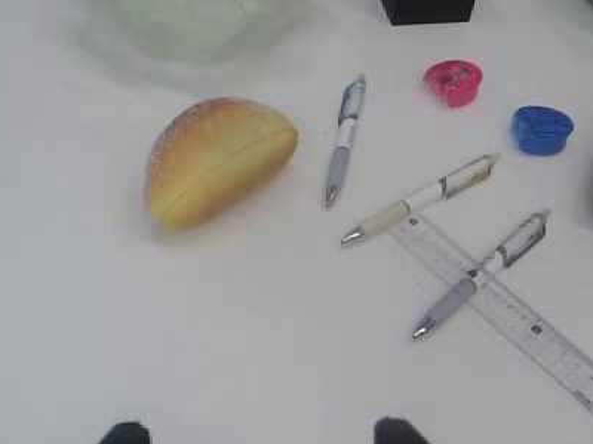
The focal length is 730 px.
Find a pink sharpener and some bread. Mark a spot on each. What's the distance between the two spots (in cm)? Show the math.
Pink sharpener: at (455, 80), depth ≈ 56.0 cm
Bread: at (227, 144), depth ≈ 44.8 cm
Difference across the image ≈ 18.5 cm
Depth difference = 56.0 - 44.8 = 11.2 cm
Total distance = sqrt(difference across the image^2 + depth difference^2) = sqrt(18.5^2 + 11.2^2) = 21.6 cm
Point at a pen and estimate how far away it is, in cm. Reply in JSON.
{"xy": [528, 236], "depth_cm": 47.5}
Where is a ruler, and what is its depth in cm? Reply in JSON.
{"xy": [518, 321], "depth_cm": 43.9}
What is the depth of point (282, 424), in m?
0.393
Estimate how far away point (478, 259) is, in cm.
47.0
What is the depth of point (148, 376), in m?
0.408
